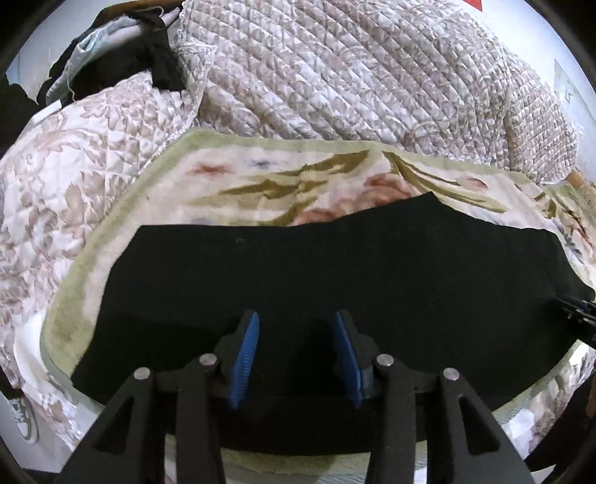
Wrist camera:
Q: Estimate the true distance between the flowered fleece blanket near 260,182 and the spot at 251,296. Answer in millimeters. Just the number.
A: 174
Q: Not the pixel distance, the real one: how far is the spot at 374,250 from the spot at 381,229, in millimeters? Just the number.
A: 31
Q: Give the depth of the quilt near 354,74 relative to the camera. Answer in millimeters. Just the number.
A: 364
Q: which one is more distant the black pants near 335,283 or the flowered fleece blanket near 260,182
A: flowered fleece blanket
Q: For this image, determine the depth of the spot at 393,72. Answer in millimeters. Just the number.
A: 348
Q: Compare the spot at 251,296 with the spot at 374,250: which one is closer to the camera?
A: spot at 251,296
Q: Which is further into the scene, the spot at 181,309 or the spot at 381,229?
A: spot at 381,229
